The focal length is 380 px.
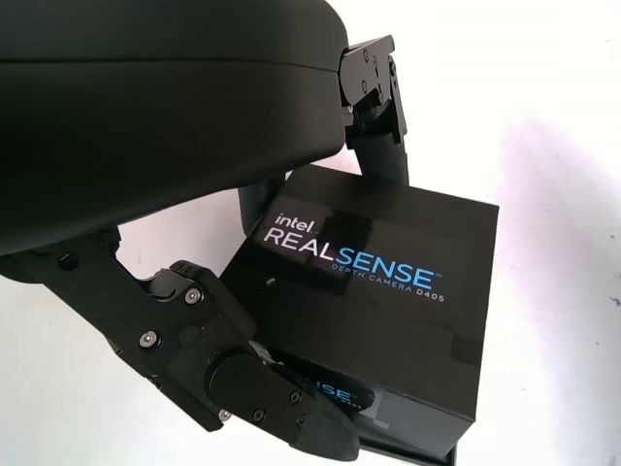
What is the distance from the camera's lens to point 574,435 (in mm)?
183

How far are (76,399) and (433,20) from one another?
0.381m

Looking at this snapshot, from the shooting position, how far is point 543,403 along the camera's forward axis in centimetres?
19.0

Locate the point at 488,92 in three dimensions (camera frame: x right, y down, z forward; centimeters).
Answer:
(13.9, -10.6, 29.3)

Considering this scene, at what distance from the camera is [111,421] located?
7.22 inches

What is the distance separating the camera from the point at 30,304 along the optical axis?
8.21 inches

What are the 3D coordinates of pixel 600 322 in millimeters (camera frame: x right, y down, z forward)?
(161, 52, 209)

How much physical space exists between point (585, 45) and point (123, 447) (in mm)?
427

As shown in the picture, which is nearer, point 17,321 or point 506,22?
point 17,321

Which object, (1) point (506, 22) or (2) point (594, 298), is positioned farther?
(1) point (506, 22)

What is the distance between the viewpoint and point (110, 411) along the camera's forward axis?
0.609 feet

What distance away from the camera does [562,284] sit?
0.220 meters

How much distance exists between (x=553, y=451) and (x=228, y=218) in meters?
0.211

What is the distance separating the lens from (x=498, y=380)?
0.195m

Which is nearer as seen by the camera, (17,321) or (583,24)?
(17,321)

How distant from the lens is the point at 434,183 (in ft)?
0.838

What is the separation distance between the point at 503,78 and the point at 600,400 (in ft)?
0.765

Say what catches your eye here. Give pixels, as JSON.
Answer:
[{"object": "lid", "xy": [375, 278]}]
